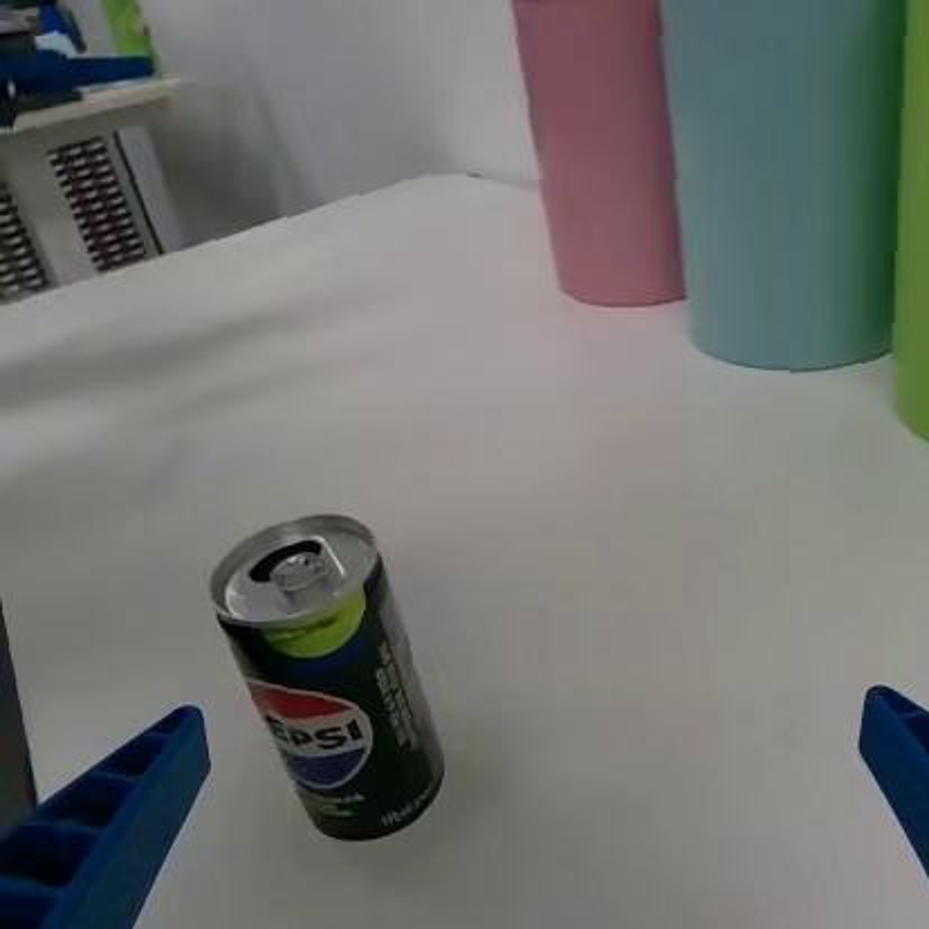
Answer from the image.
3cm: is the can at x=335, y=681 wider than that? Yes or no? yes
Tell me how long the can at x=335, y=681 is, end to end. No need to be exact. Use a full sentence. At full length, the can at x=335, y=681 measures close to 11cm.
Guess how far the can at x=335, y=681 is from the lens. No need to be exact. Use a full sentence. The can at x=335, y=681 sits 26cm from the camera.
